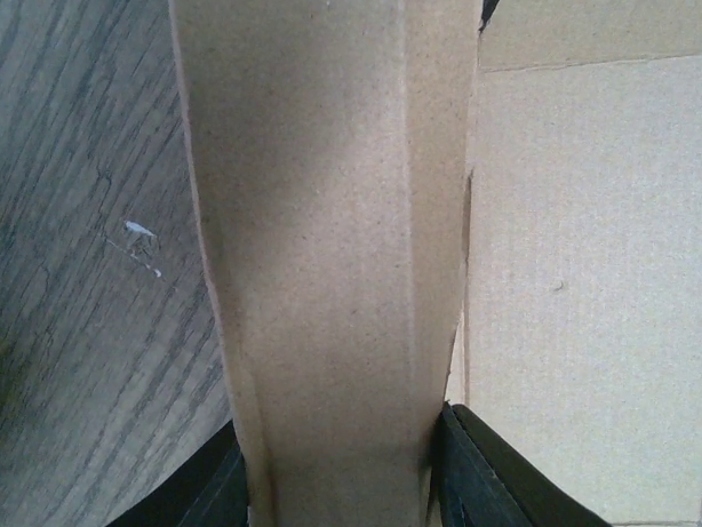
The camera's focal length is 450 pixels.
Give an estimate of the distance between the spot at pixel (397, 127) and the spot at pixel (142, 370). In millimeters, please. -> approximately 155 mm
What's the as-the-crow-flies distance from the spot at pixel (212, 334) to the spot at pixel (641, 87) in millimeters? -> approximately 172 mm
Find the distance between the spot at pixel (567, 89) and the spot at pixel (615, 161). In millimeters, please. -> approximately 29 mm
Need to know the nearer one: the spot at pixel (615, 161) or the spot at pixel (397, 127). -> the spot at pixel (397, 127)
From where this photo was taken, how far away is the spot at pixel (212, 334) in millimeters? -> approximately 171 mm
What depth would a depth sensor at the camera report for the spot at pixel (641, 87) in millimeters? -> approximately 143 mm
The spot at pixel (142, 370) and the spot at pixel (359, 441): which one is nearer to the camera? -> the spot at pixel (359, 441)
